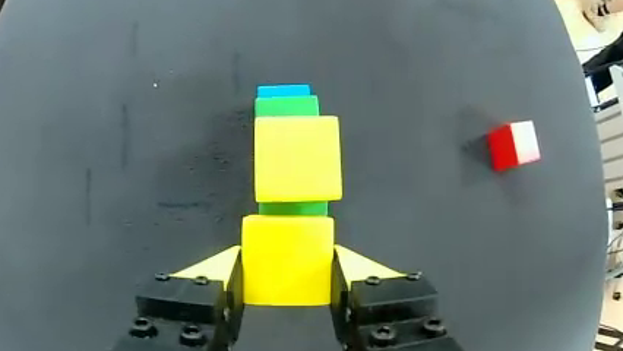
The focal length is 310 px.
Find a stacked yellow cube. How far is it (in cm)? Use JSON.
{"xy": [297, 157], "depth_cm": 10.8}
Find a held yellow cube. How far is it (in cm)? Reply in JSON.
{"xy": [287, 261], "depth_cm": 10.2}
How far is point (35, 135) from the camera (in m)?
0.197
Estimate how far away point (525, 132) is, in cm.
17.7
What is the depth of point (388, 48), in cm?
22.1
